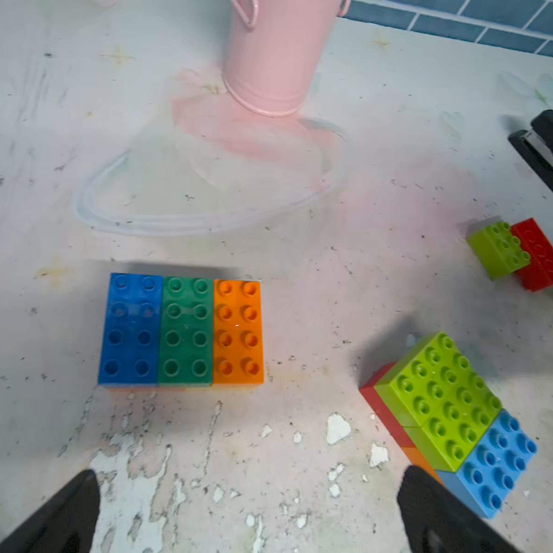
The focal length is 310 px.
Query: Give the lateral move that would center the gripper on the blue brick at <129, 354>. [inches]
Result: Left 2.8in
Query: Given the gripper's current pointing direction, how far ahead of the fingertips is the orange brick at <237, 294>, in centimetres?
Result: Approx. 12.1cm
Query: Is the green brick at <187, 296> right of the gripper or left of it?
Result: Left
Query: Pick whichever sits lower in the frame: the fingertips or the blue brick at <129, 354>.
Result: The fingertips
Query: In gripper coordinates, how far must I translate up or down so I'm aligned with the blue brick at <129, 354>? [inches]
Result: Down 0.9in
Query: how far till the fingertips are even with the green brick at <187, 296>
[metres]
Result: Approx. 0.115m
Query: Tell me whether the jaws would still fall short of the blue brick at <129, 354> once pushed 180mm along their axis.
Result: No
